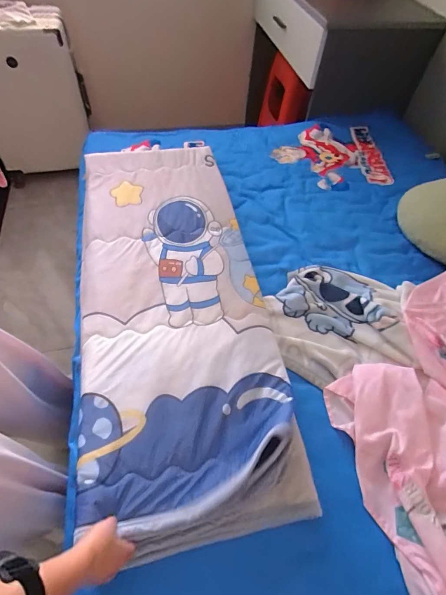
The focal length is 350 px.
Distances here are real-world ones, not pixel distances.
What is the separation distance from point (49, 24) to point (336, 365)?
1288mm

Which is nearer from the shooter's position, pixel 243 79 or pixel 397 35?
pixel 397 35

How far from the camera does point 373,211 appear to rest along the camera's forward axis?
0.927 metres

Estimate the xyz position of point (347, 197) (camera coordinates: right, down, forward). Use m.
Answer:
(0.350, -0.280, 0.967)

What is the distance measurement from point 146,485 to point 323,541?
284mm

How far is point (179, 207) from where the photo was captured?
87.1 centimetres

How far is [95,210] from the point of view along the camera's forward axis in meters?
0.847

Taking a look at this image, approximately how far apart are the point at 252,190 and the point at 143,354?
1.849 feet

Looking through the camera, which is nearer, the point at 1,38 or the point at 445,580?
the point at 445,580

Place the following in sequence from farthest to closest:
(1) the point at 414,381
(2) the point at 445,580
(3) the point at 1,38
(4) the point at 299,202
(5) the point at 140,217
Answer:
(3) the point at 1,38, (4) the point at 299,202, (5) the point at 140,217, (1) the point at 414,381, (2) the point at 445,580

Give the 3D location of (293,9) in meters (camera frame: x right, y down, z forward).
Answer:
(0.206, -0.838, 0.991)

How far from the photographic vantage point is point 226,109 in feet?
5.680

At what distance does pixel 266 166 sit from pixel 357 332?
558mm

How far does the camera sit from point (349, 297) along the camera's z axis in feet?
2.490

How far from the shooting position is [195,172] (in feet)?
3.070

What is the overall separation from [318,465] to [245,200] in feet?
2.171

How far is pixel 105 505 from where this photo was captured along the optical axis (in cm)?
49.6

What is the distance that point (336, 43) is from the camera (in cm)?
100.8

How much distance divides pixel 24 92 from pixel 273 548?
4.808ft

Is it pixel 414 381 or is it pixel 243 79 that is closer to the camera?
pixel 414 381

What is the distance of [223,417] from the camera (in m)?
0.594

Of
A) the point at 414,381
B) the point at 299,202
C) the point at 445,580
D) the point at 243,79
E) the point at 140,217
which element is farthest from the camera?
the point at 243,79

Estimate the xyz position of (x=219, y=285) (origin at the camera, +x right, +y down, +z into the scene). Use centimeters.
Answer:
(-0.8, -2.6, 73.8)
